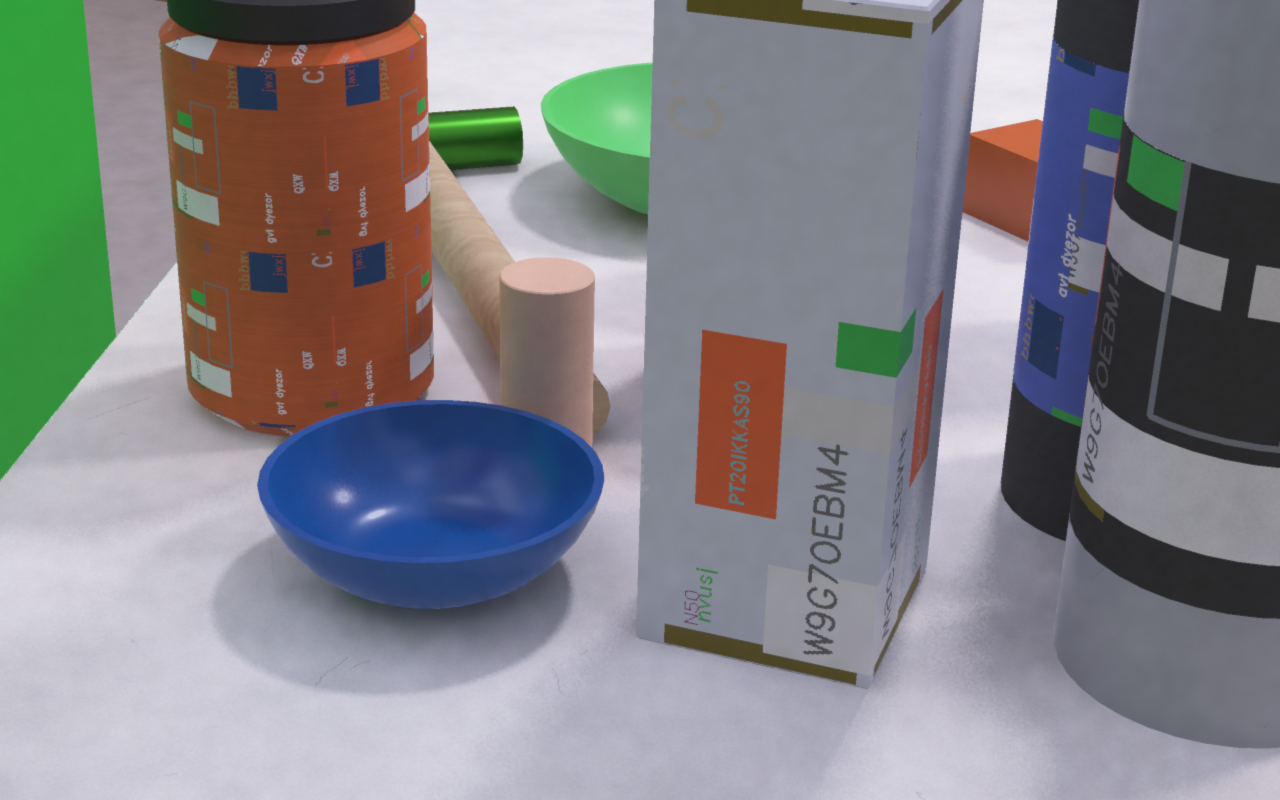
> Work out whether the cylinder at 548,341 or the point at 684,736 is the more distant one.
the cylinder at 548,341
> Work out whether the point at 43,28 or the bowl at 431,499 is the more distant one.
the point at 43,28
> Work out whether the point at 329,164 or the point at 130,693 is the more distant one.
the point at 329,164
> Work out whether the point at 437,362 or the point at 623,531 is the more distant one.
the point at 437,362
> What is the depth value of the point at 686,506? Report lengths in millimeters.
542 mm
> What's the length of the vector from the bowl at 431,499 to the point at 437,362? Report lengths in millimeters.
116 mm
> How far are the cylinder at 548,341 and the point at 684,736 from each other? Report lengths in millimeters.
146 mm
